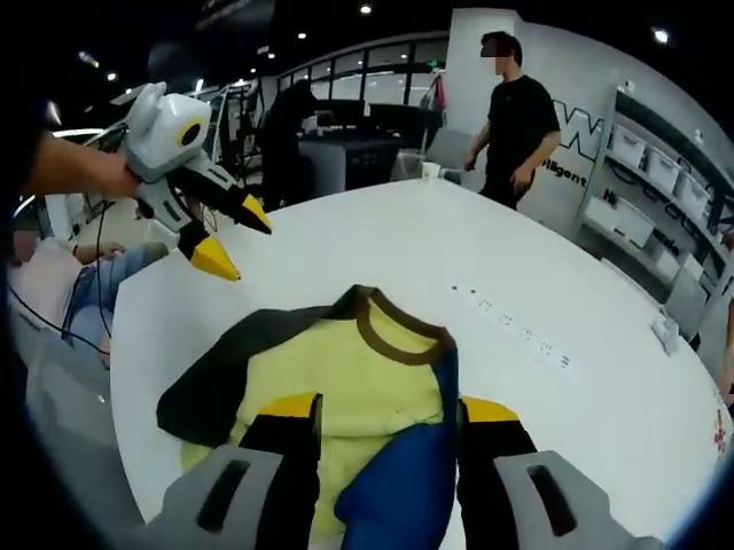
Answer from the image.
I want the one farther from the camera, the point at (265, 401) or the point at (555, 311). The point at (555, 311).
Tell me the distance from the viewpoint to the point at (460, 348). 30.5 centimeters.
Work out whether the point at (275, 284) or the point at (500, 274) is the more distant one. The point at (500, 274).
Q: distance between the point at (323, 299) and the point at (460, 348)? 20.7 centimeters.
Tell me how far it is between the point at (265, 401) and the point at (500, 274). 45.3 centimeters.
I want to know how far the point at (317, 141) is from the camera. 193.7 centimeters.
